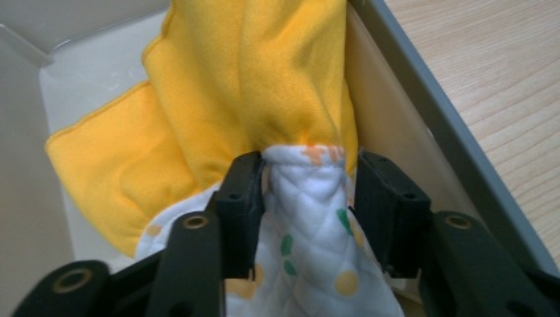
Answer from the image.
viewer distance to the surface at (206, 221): 0.068 m
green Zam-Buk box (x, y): not in the image
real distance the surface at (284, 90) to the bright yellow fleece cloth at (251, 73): 0.011 m
